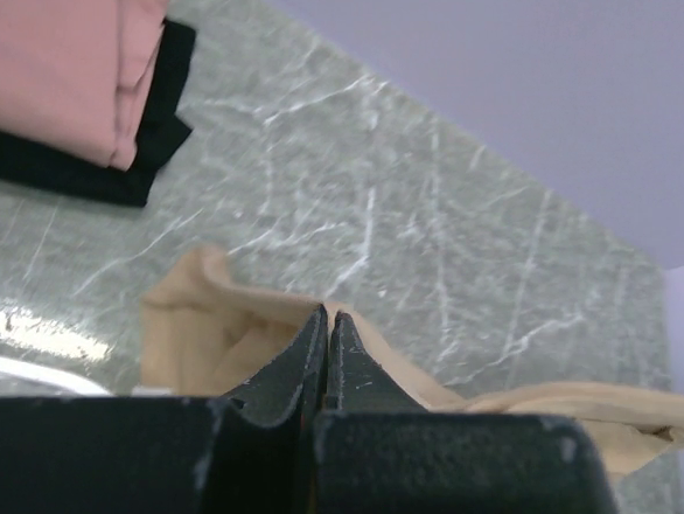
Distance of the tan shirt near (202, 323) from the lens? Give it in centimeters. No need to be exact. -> 39
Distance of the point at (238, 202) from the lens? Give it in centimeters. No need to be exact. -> 45
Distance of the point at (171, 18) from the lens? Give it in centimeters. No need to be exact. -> 47
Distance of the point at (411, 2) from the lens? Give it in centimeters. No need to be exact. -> 51
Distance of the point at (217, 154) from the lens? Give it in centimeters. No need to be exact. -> 46
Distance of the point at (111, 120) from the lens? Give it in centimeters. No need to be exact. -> 34
